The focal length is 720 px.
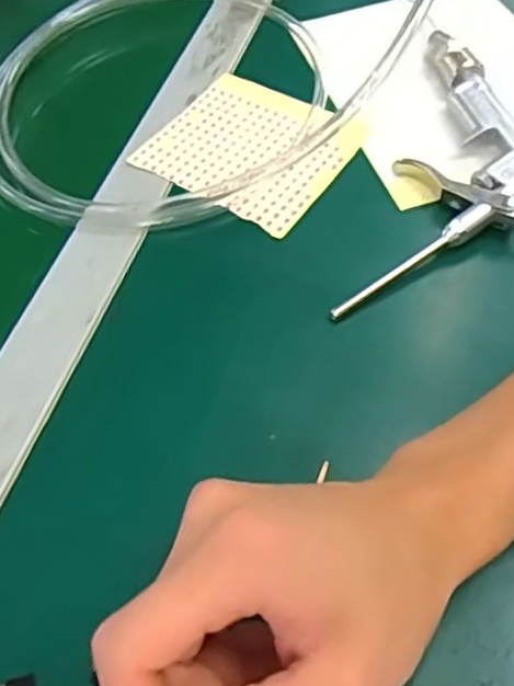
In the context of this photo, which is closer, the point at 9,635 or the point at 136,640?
the point at 136,640

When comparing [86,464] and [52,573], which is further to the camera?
[86,464]

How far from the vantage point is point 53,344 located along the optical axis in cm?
35.9

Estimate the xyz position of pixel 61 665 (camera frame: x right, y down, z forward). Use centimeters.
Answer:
(-7.5, 12.3, 28.5)

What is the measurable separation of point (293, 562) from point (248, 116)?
1.022 feet

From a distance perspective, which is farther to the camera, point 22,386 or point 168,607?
point 22,386

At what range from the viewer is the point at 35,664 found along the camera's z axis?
0.283 meters

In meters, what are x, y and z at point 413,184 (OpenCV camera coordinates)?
(0.088, -0.090, 0.403)

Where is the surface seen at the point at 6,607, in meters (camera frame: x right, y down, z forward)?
(-0.099, 0.104, 0.291)

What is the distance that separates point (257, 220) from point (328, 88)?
12.7 cm

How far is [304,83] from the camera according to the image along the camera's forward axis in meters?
0.469

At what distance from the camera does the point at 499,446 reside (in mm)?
262

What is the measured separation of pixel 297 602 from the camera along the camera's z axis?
0.682ft

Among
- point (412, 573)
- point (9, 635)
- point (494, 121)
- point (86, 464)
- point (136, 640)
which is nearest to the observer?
point (136, 640)

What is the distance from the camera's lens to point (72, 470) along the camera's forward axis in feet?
1.094

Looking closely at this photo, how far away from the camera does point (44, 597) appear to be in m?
0.299

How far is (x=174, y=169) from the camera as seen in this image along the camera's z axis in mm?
425

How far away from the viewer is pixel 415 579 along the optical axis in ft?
0.766

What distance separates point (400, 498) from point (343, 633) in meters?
0.055

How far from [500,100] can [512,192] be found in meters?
0.076

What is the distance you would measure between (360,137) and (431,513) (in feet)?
0.836

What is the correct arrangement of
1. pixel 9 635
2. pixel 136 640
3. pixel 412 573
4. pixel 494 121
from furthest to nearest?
pixel 494 121, pixel 9 635, pixel 412 573, pixel 136 640

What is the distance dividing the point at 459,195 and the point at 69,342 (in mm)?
216
